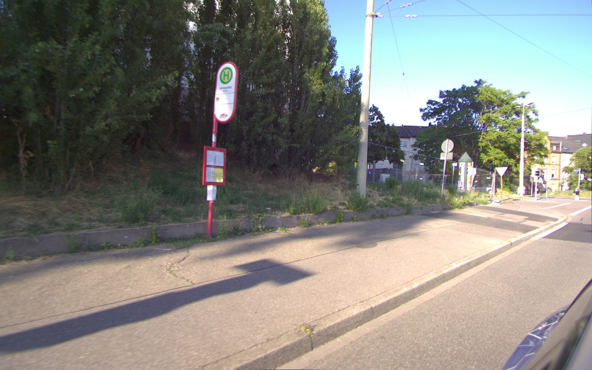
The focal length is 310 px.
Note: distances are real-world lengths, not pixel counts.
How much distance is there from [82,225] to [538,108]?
6141cm

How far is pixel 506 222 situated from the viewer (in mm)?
10417

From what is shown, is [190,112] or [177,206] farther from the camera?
[190,112]

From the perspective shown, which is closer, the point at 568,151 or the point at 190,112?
the point at 190,112

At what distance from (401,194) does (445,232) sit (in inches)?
203

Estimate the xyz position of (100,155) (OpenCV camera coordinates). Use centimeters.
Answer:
(-417, -55, 664)

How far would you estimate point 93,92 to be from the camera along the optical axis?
576 centimetres

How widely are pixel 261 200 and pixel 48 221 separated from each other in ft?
15.5

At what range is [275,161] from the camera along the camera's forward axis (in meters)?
12.4

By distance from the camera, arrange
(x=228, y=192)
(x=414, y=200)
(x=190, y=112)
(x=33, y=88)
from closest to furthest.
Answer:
(x=33, y=88) → (x=228, y=192) → (x=190, y=112) → (x=414, y=200)

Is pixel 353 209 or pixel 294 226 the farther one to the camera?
pixel 353 209

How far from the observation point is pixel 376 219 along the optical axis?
943cm

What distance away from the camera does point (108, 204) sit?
655 centimetres

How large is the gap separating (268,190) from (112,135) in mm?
4793

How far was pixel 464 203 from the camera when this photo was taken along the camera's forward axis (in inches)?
580

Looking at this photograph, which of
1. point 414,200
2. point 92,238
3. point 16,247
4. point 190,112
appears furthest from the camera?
point 414,200

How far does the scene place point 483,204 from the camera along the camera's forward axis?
15775mm

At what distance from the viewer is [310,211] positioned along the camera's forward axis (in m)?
8.27

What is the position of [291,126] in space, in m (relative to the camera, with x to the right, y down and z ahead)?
(-0.03, -1.94, 11.22)

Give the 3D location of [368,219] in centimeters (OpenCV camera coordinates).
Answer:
(237, 114, 948)

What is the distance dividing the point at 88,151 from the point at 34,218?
2542 millimetres

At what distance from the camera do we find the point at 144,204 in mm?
5821

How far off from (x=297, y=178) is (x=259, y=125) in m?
2.33
